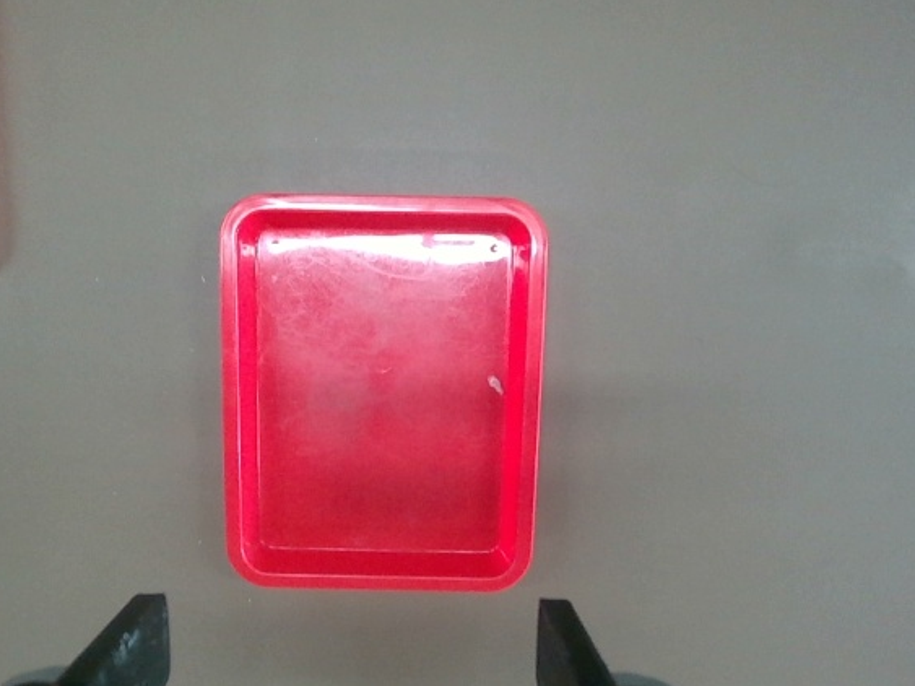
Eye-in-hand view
Getting the TCP in line with the tray at column 384, row 316 takes 0.0 cm right and 7.3 cm up.
The tray at column 384, row 316 is at a depth of 54.1 cm.
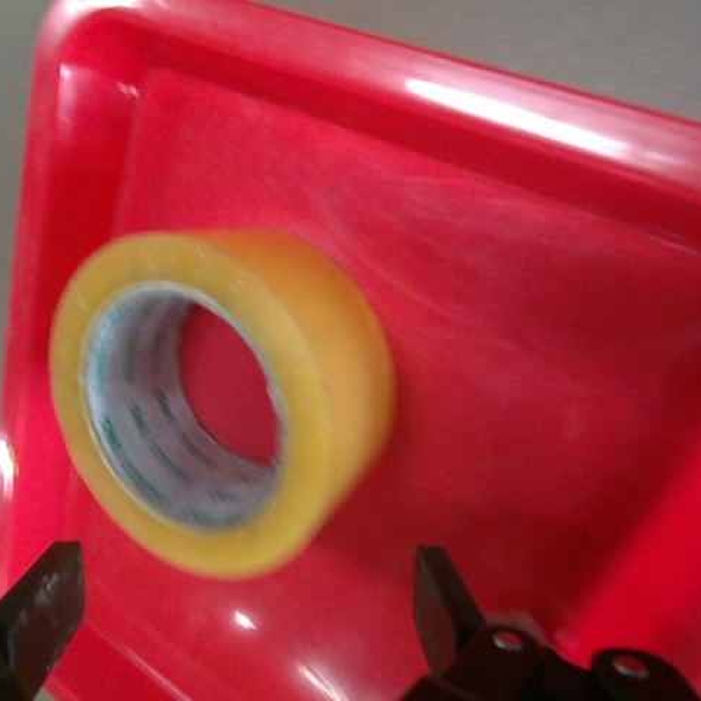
Getting the TCP in line with the tape at column 215, row 511 takes 1.5 cm left and 0.2 cm up.
The tape at column 215, row 511 is at a depth of 19.2 cm.
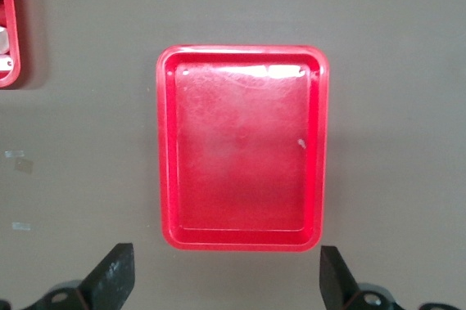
Getting the TCP in line with the tray at column 242, row 109 takes 0.1 cm right and 6.4 cm up.
The tray at column 242, row 109 is at a depth of 52.0 cm.
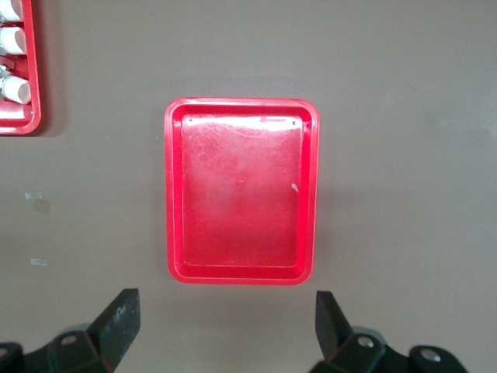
Getting the TCP in line with the tray at column 242, row 155 takes 0.0 cm right and 7.4 cm up.
The tray at column 242, row 155 is at a depth of 54.6 cm.
